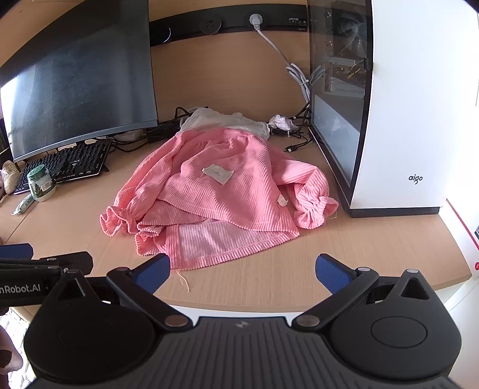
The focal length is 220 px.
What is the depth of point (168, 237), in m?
0.303
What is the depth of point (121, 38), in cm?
36.3
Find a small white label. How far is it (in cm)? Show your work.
Position in the image: (218, 174)
Endpoints: (202, 169), (230, 178)
Size in the image = sqrt((230 - 202)**2 + (178 - 169)**2) = 29 px
Real size ~ 5.2 cm
Distance from the camera = focal length * real size / size in the image = 220 * 5.2 / 29 = 39.4 cm
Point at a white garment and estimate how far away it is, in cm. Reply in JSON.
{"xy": [221, 121], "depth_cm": 57.8}
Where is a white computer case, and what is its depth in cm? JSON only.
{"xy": [419, 105], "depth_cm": 21.1}
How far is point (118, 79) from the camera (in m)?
0.420
